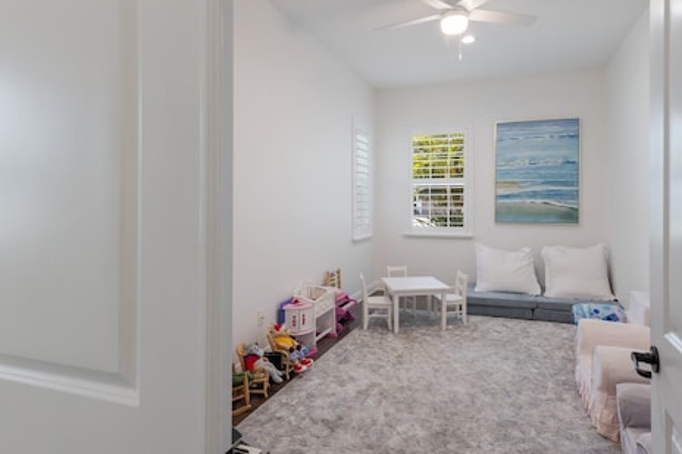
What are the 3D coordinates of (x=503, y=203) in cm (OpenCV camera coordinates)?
(204, -30, 479)

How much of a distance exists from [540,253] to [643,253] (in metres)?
1.61

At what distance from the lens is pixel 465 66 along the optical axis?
4.36 meters

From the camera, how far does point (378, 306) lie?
388cm

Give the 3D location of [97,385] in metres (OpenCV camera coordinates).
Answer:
(-0.38, 0.25, 0.67)

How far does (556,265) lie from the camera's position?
169 inches

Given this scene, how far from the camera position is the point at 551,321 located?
13.1 feet

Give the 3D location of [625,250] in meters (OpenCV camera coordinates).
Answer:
(2.72, 0.22, 3.60)

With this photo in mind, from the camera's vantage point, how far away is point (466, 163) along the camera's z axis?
16.3 ft

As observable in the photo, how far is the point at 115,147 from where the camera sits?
0.63 metres

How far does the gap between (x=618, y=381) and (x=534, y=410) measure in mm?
558

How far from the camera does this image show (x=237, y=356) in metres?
2.75

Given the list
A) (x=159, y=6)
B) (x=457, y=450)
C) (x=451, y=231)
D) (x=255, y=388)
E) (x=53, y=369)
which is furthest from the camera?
(x=451, y=231)

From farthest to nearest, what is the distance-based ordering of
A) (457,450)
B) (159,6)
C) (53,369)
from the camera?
(457,450), (53,369), (159,6)

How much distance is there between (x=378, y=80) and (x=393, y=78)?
197mm

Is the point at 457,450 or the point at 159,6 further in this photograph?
the point at 457,450

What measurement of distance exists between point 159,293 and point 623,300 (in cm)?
436

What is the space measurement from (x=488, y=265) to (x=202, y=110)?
447 centimetres

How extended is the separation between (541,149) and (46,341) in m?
4.98

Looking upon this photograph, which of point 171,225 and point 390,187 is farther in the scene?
point 390,187

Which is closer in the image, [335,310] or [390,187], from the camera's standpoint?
[335,310]

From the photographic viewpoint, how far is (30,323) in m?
0.72

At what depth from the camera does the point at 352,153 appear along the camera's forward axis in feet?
15.3
